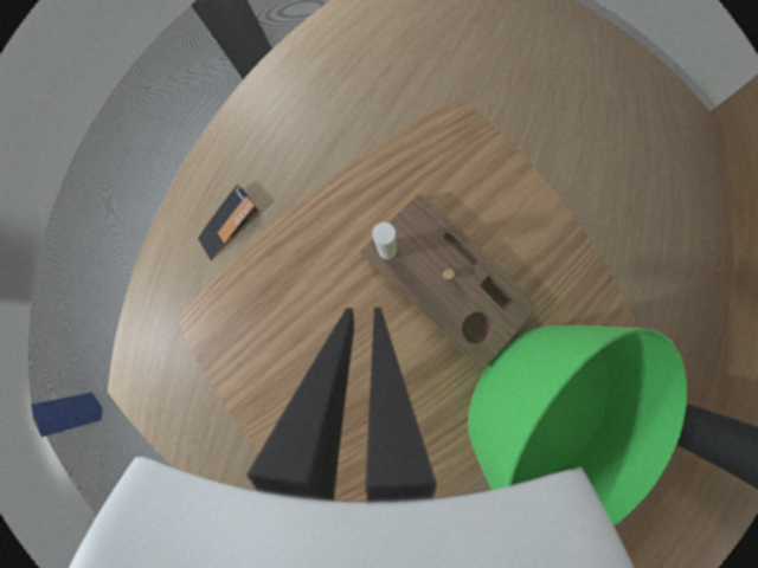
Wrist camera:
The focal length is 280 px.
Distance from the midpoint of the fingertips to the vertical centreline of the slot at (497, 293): 4.7 in
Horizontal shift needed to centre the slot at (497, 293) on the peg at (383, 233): 4.7 in
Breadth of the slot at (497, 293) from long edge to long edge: 0.6 in
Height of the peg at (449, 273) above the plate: 0.4 in
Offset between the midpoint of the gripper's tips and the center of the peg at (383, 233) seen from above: 2.5 in
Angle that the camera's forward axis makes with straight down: 7°
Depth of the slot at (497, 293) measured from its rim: 0.7 in
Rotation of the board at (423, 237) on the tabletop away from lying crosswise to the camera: 45°
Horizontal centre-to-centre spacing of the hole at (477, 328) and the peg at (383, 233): 4.7 in
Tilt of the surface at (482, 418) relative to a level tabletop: 89°
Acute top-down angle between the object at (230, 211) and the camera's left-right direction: 42°
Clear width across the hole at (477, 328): 1.3 in
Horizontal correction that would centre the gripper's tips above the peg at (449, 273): 3.0 in
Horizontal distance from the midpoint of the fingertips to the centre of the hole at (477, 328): 3.9 in
